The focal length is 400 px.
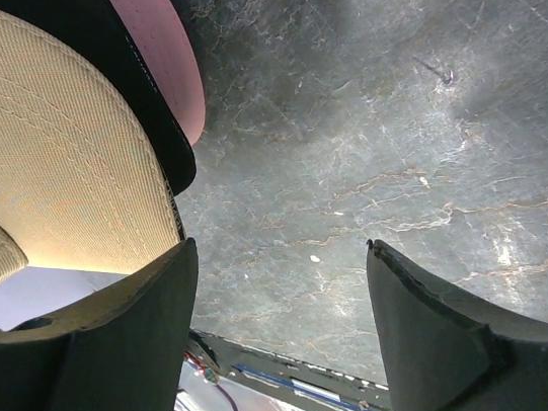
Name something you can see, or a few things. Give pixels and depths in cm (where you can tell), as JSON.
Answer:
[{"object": "pink brim", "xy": [165, 56]}, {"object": "black brim", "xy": [138, 86], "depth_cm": 13.8}, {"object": "tan brim", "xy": [54, 147], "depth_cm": 13.1}]

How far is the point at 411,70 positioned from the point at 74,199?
0.448ft

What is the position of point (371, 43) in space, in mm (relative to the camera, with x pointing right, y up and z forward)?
(38, 64, 155)

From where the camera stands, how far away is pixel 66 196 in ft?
0.476

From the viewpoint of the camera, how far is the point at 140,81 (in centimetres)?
13.8

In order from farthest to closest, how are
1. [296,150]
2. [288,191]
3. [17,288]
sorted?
[17,288] → [288,191] → [296,150]

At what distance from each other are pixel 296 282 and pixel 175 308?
7.84 inches

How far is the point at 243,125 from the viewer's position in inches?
8.99

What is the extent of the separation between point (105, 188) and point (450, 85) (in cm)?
13.2

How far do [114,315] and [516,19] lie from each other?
0.143m

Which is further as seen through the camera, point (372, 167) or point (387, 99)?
point (372, 167)

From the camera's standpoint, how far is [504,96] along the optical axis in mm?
139

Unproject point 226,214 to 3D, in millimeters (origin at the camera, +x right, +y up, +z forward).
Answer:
(-36, -7, 304)

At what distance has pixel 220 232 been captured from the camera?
329 millimetres

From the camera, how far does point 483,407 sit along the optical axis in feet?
0.211

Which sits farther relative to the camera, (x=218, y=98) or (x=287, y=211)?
(x=287, y=211)

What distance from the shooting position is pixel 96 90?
121 mm

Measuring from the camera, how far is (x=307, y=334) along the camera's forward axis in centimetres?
35.9
